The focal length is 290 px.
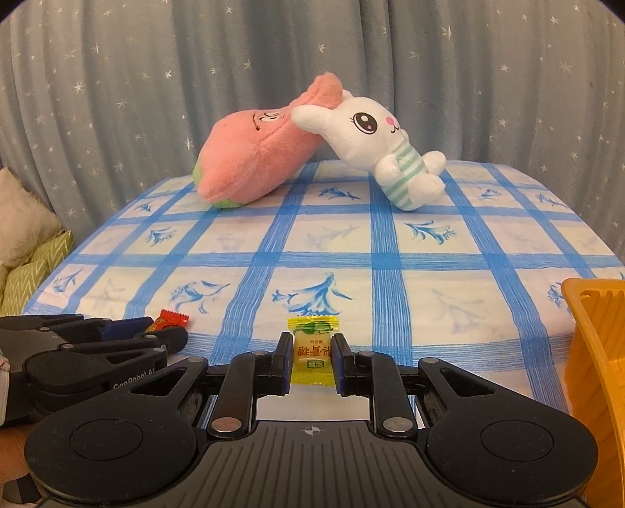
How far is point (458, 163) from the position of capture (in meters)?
0.482

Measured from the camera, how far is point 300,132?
12.95 inches

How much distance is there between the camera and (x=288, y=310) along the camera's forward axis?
0.767ft

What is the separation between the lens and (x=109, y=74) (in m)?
0.473

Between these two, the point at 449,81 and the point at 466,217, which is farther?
the point at 449,81

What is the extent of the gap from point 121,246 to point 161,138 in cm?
37.1

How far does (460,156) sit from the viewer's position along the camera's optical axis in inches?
19.62

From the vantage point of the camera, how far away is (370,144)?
0.289 metres

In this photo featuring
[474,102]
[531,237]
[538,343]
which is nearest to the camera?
[538,343]

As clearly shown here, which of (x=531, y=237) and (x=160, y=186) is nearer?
(x=531, y=237)

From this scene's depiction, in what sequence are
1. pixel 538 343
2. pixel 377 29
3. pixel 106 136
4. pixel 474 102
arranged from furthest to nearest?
1. pixel 106 136
2. pixel 474 102
3. pixel 377 29
4. pixel 538 343

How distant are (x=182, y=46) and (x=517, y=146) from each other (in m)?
0.768

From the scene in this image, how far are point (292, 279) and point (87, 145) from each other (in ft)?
2.493

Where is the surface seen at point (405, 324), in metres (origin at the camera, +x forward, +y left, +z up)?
(0.208, -0.070, -0.040)

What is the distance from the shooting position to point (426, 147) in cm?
51.8

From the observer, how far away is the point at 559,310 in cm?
18.8

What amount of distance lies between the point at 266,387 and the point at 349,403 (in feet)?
0.321

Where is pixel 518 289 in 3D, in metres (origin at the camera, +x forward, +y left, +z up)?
(0.216, -0.187, -0.017)

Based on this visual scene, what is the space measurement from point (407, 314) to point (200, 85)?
613 mm

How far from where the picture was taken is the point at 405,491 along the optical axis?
3.7 centimetres

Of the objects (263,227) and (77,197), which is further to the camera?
(77,197)

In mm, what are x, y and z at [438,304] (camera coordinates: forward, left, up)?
(219, -102, -27)

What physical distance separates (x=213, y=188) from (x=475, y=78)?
0.554 metres
